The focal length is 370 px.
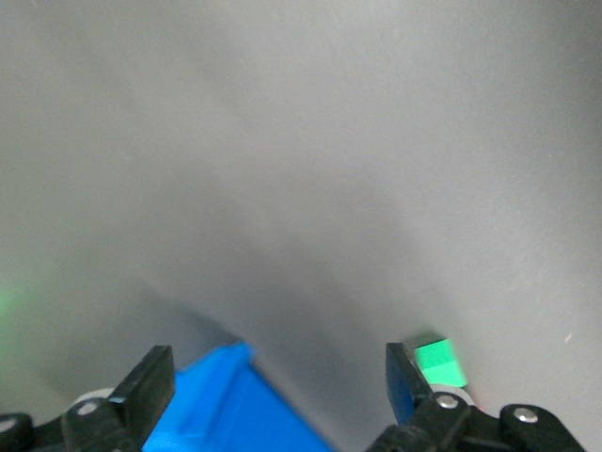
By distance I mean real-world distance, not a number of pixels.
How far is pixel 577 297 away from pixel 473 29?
0.886 feet

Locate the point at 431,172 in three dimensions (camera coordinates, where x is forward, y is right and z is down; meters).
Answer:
(0.333, 0.117, -0.052)

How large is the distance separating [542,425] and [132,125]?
38.4 cm

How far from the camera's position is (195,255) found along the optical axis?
39.8 cm

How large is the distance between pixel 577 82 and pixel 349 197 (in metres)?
0.206

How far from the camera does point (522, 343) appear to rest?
0.380 meters

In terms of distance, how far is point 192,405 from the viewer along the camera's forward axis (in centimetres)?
32.5

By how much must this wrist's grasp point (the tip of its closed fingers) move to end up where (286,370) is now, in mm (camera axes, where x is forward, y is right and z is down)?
(268, -10, 104)

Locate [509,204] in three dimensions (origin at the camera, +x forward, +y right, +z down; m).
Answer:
(0.332, 0.188, -0.023)

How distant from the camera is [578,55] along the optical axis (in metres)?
0.286

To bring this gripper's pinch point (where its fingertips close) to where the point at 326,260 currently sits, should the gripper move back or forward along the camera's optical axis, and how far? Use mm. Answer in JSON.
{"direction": "forward", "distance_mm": 214}

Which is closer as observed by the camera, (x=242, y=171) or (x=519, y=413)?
(x=519, y=413)

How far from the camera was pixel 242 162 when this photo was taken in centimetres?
35.5

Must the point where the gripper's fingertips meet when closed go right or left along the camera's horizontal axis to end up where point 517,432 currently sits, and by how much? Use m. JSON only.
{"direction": "right", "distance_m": 0.064}

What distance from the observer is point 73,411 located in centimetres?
10.4

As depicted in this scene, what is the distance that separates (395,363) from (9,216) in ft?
1.540

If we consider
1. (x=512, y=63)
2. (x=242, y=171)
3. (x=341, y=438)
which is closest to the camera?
(x=512, y=63)

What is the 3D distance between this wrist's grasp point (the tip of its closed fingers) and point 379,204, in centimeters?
22.1

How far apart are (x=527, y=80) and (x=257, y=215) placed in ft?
0.871

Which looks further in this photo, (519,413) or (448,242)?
(448,242)

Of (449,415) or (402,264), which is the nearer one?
(449,415)

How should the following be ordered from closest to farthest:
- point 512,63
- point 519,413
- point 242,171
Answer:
point 519,413
point 512,63
point 242,171

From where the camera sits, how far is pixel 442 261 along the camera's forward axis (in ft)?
1.182

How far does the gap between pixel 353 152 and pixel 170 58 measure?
187 mm

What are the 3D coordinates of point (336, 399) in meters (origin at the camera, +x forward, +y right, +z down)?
(0.437, 0.039, 0.204)

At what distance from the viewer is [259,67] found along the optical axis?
322mm

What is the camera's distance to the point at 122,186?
1.253 feet
